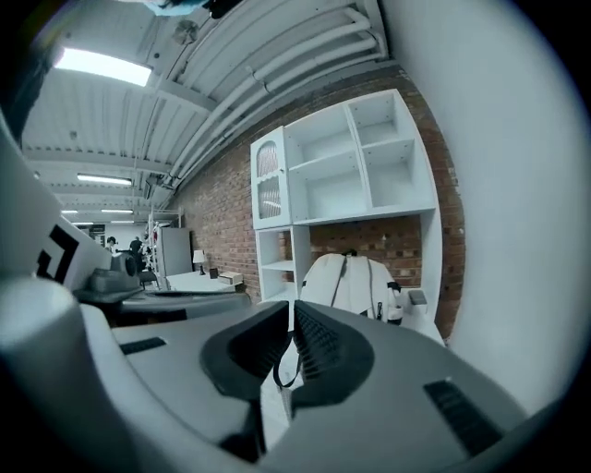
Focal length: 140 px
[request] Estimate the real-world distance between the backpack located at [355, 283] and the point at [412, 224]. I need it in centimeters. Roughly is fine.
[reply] 59 centimeters
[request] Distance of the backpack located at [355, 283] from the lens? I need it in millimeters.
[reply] 438 millimeters
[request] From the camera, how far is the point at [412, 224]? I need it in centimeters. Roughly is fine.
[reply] 69 centimeters
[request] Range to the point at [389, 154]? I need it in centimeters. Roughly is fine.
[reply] 59 centimeters
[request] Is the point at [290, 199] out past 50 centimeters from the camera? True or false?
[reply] True
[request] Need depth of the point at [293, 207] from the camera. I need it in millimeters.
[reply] 793 millimeters
